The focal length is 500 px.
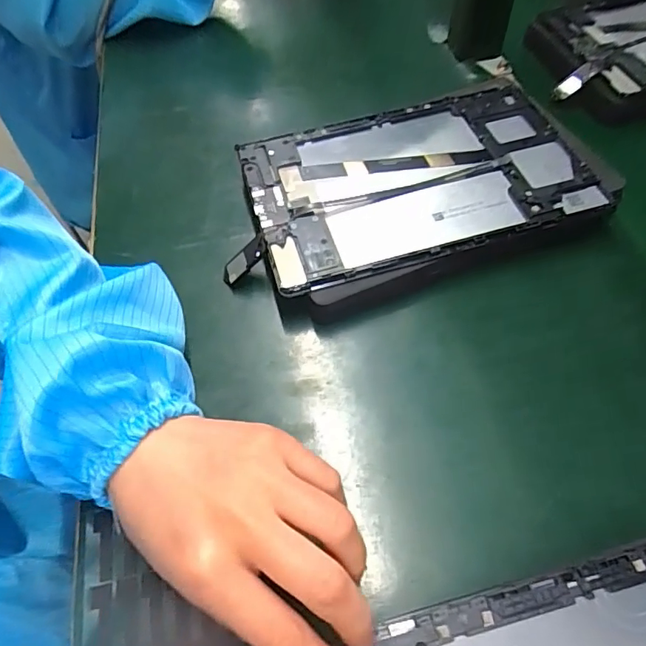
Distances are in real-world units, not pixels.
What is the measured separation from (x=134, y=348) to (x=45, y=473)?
69 millimetres

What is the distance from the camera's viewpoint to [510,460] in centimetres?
27.8

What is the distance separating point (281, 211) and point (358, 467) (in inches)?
7.17

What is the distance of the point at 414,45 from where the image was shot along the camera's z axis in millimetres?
503

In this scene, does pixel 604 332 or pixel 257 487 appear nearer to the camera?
pixel 257 487

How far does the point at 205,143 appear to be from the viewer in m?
0.421

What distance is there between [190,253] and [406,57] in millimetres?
327

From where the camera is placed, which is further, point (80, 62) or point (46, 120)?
point (46, 120)

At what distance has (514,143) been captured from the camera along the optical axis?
38.0 centimetres

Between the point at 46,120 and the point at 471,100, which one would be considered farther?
the point at 46,120

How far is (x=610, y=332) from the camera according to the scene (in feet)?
1.056

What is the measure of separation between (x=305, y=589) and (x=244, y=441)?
0.065 m

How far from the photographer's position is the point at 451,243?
0.332m

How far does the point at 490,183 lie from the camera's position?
36.3 cm

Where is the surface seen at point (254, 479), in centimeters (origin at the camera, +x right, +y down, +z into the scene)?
(-2.8, 6.4, 20.3)

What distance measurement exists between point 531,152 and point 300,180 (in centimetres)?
17.6

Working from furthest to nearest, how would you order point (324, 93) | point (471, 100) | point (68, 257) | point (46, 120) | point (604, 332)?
1. point (46, 120)
2. point (324, 93)
3. point (471, 100)
4. point (604, 332)
5. point (68, 257)

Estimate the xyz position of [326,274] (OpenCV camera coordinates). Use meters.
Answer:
(0.002, -0.031, 0.323)

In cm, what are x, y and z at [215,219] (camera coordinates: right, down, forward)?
(-8.2, -7.9, 37.9)

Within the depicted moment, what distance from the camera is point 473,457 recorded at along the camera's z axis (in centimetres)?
28.1

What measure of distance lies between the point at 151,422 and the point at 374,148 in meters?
0.284

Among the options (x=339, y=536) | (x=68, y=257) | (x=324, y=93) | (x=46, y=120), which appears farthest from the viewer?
(x=46, y=120)

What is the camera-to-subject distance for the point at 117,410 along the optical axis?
0.759 feet
